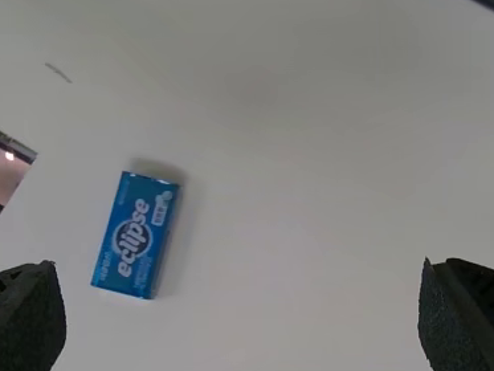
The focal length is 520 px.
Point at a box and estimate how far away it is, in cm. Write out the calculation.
Pixel: (135, 235)
Endpoints: (121, 293), (150, 178)
Size in the image = √((150 - 121)² + (293 - 178)²) = 119 px
Physical size ≈ 7.6 cm
Depth = focal length × physical size / size in the image = 520 × 7.6 / 119 = 33.2 cm
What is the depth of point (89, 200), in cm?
35.4
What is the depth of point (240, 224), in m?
0.36
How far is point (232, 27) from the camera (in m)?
0.37
